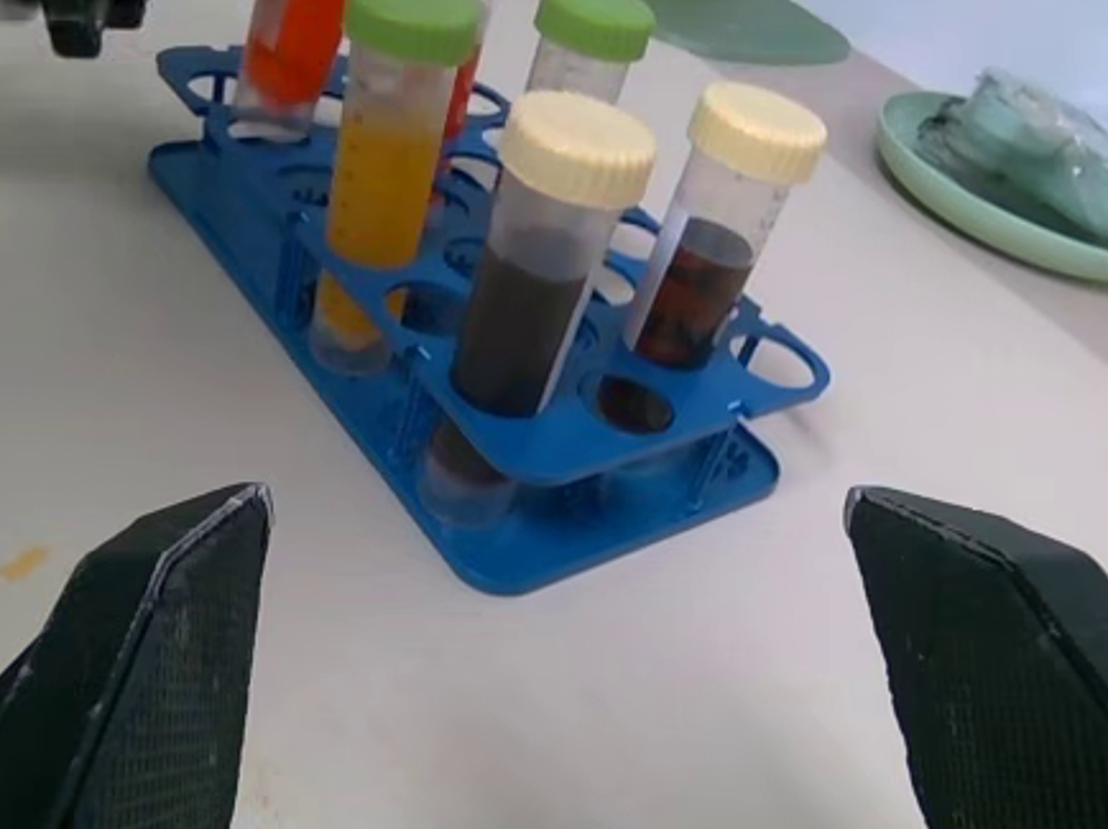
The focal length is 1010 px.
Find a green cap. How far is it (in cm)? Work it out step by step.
Location: (588, 16)
Edge pixels: (543, 1), (649, 37)
Span in pixels = √((649 - 543)² + (37 - 1)²) = 112 px
Physical span ≈ 3.2 cm
Depth = focal length × physical span / span in pixels = 1010 × 3.2 / 112 = 28.9 cm
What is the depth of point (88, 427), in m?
0.281
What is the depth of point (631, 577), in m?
0.291
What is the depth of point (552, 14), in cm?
28.6
